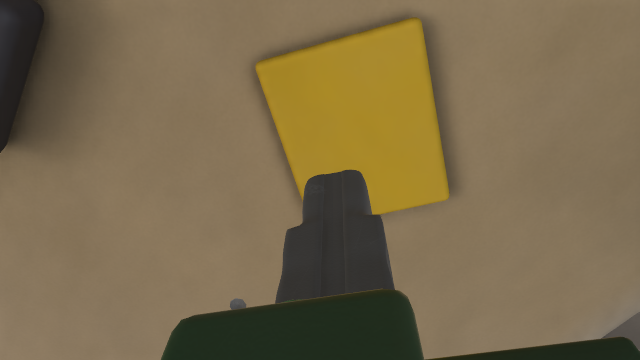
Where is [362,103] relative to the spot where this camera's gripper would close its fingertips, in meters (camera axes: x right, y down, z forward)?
(0.013, -0.046, 0.057)

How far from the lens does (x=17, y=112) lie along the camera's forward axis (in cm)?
23.0

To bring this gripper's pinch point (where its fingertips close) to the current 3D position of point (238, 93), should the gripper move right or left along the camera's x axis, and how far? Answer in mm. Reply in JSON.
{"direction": "left", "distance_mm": 48}

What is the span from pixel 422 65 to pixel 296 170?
83mm

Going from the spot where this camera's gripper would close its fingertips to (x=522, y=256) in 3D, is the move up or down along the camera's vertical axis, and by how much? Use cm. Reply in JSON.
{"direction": "down", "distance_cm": 3.7}

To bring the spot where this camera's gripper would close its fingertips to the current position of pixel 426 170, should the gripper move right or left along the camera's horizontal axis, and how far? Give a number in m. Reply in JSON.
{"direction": "right", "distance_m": 0.049}

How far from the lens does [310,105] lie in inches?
8.51

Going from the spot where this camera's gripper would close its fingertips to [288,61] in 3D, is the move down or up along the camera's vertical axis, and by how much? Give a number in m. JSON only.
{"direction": "up", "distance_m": 0.064}

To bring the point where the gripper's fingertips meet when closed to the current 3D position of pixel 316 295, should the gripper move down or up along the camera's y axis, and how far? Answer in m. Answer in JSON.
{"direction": "down", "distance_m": 0.017}

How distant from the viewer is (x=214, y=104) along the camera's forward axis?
22.5 cm

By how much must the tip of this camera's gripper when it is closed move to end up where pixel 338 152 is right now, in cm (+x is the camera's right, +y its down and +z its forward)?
(0.2, -2.3, 7.0)

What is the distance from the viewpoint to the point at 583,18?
0.199 m

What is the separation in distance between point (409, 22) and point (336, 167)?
80 millimetres

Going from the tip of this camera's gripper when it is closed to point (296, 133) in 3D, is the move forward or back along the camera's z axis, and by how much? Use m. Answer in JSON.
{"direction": "forward", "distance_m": 0.066}

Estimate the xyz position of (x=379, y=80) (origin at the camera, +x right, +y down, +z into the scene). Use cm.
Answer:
(2.8, -4.7, 20.9)

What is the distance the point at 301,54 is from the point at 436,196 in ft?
0.344

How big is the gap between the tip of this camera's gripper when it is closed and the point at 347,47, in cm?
8.3

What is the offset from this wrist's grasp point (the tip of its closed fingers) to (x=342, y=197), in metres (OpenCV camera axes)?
(-0.001, -0.004, -0.023)

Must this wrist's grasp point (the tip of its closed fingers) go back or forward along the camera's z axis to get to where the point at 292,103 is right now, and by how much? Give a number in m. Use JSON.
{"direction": "forward", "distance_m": 0.058}

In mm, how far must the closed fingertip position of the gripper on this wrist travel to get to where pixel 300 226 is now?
35
